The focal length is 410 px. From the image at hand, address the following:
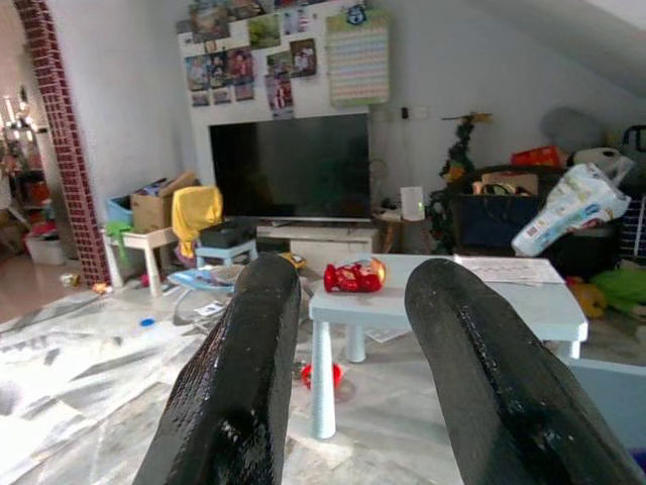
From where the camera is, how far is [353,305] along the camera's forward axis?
3.823ft

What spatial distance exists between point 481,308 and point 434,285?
16mm

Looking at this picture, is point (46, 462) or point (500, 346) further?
point (46, 462)

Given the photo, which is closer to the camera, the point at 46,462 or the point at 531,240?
the point at 46,462

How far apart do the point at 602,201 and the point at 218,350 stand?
177.7cm

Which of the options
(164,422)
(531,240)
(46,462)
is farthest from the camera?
(531,240)

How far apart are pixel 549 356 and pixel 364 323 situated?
3.633ft

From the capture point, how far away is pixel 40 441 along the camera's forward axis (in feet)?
4.336

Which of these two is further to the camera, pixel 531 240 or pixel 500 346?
pixel 531 240

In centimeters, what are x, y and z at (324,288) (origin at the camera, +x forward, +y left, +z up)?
(128.2, 0.5, -14.9)

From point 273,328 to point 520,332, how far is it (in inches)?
1.63

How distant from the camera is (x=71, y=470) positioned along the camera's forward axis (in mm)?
1200

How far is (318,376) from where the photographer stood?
1.193 metres

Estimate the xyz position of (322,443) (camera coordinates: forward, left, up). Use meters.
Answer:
(1.227, 0.011, -0.606)

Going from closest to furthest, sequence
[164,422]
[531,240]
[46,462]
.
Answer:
[164,422] < [46,462] < [531,240]

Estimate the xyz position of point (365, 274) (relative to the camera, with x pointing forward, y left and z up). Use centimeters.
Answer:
(124.0, -12.0, -10.1)

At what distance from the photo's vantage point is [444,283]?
0.286ft

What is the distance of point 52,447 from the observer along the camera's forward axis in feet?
4.243

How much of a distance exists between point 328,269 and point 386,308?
23.7cm

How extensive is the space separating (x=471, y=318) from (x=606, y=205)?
1.750m

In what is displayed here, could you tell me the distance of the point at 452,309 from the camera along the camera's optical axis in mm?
78

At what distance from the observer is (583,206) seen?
1.525 meters

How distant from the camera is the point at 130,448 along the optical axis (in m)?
1.259
